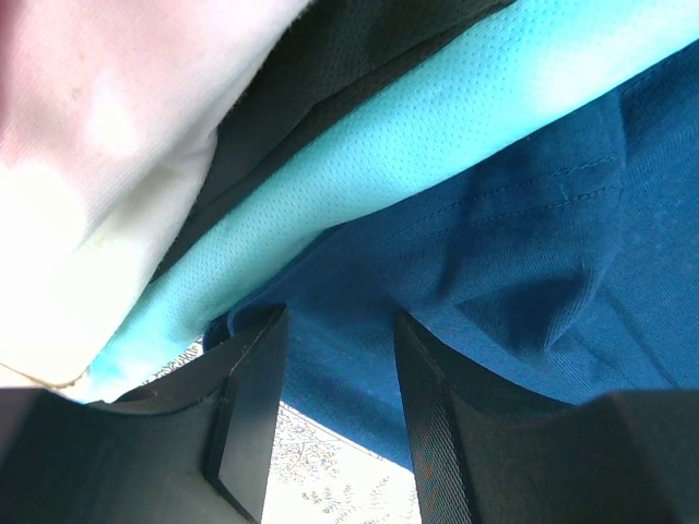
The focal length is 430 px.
[request] left/right distance from the fingertips to the navy cloth at column 549, row 261
In mm, please. Digits only. Count right as positive.
[reply] +61
